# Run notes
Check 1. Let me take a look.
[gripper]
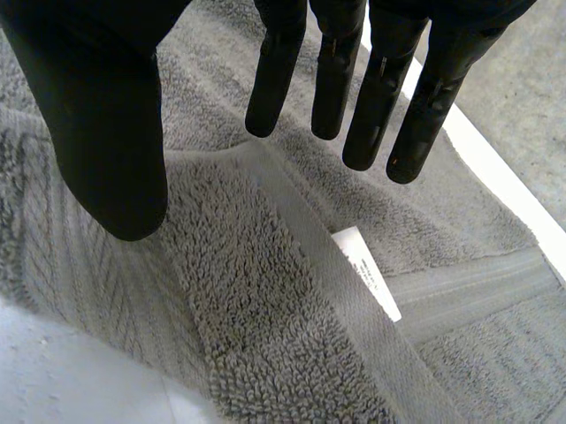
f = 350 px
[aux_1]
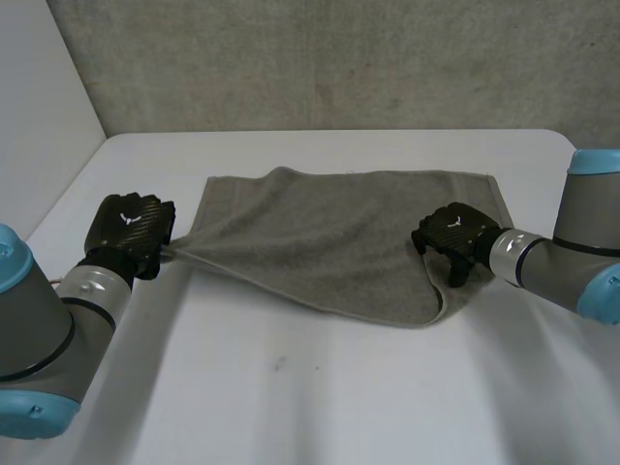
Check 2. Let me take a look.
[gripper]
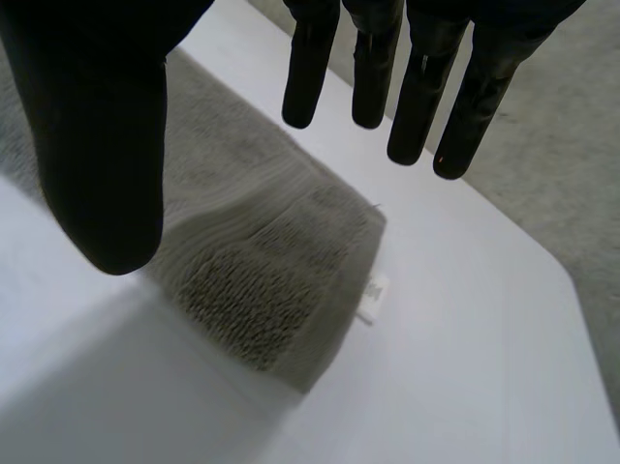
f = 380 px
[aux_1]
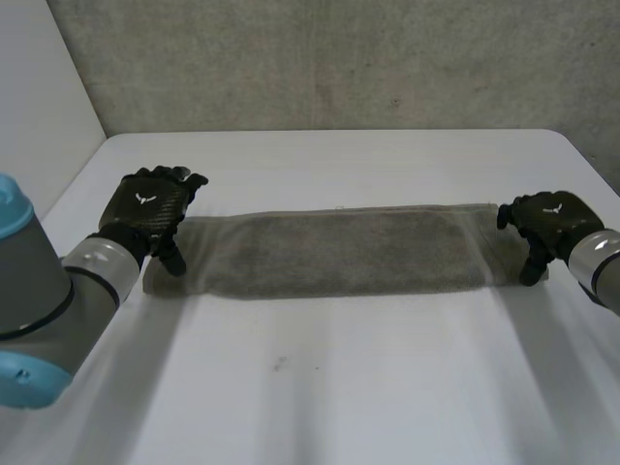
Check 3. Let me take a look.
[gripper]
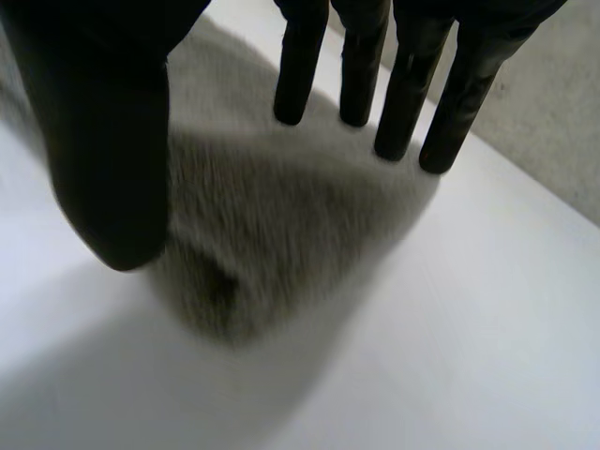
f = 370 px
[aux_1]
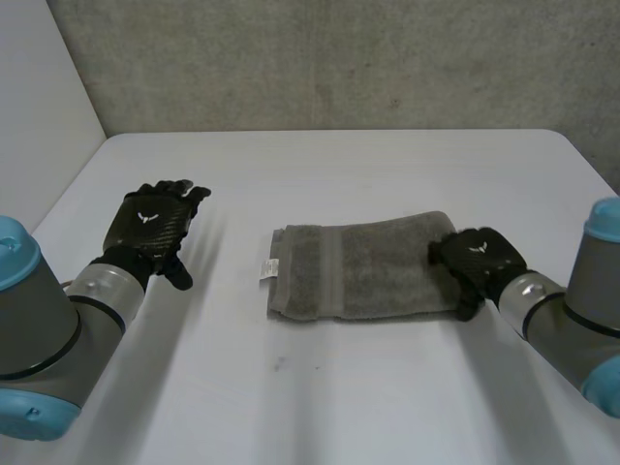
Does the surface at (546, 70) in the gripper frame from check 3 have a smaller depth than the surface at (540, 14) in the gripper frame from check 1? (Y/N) N.
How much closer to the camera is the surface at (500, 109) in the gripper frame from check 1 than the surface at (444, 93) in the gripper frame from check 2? 7.7 cm.
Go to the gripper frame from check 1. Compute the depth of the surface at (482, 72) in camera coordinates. 51.5 cm.
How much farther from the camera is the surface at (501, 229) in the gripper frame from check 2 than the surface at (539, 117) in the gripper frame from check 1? 7.3 cm.
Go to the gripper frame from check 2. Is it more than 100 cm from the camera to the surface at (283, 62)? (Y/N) N.
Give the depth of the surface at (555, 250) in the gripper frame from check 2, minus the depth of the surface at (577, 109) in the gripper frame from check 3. 8.2 cm.
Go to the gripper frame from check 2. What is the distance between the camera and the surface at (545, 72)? 51.5 cm.
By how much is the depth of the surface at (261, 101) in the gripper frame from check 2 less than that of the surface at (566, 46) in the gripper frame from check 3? 9.9 cm.
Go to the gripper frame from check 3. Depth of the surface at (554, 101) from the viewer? 52.6 cm.
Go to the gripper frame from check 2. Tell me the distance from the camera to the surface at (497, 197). 60.2 cm.
